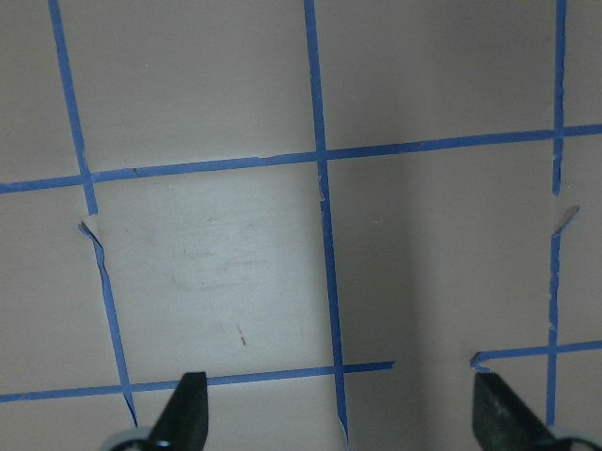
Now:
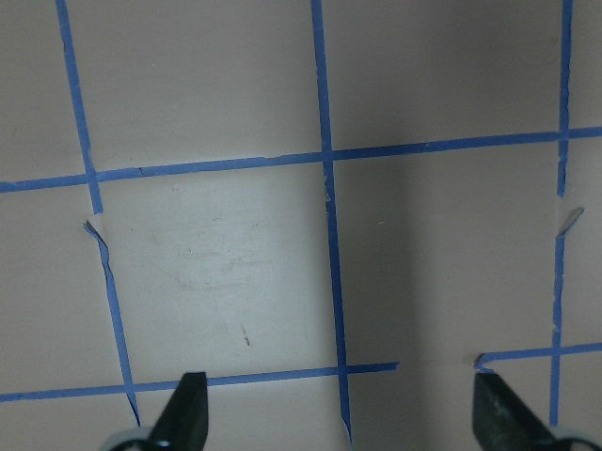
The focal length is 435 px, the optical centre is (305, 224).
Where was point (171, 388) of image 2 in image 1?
[169, 388]
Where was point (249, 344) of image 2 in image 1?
[245, 344]
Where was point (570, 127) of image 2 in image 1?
[565, 125]
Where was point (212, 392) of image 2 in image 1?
[210, 392]
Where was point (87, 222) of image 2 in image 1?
[81, 223]
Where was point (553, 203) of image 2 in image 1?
[548, 201]
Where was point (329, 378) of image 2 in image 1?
[326, 377]
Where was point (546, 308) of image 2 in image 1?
[542, 307]
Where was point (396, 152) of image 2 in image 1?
[390, 151]
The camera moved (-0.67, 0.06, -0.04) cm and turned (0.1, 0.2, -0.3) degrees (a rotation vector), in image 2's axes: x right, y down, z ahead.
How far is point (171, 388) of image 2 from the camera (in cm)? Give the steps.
In image 1: (169, 388)
Lens distortion: small
With the camera's turn undone = (169, 388) rotated by (-0.1, -0.2, 0.3) degrees = (166, 388)
Parallax in x = 166 − 171 = -5 px, too small to triangulate
Depth by eye ≈ 48.7 cm
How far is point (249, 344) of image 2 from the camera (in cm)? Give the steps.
In image 1: (245, 344)
Lens distortion: small
With the camera's turn undone = (245, 344) rotated by (-0.1, -0.2, 0.3) degrees = (243, 345)
Parallax in x = 243 − 249 = -6 px, too small to triangulate
Depth by eye ≈ 47.8 cm
